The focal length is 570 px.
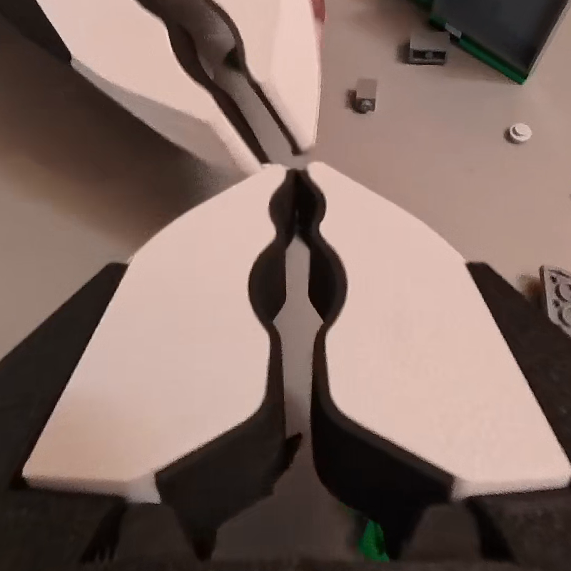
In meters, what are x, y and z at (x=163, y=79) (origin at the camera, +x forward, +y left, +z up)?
(0.133, 0.029, 0.050)

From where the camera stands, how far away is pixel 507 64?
0.22m

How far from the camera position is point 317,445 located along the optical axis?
0.08 metres

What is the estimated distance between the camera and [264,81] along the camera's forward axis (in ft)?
0.42

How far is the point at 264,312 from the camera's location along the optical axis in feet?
0.33

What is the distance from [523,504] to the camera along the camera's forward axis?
65mm

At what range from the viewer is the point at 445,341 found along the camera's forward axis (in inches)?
3.24

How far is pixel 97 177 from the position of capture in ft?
0.73

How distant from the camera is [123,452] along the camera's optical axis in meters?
0.07

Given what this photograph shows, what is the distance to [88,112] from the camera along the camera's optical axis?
9.20 inches

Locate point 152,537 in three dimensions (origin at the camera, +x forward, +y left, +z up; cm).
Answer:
(6.2, 1.3, -2.5)
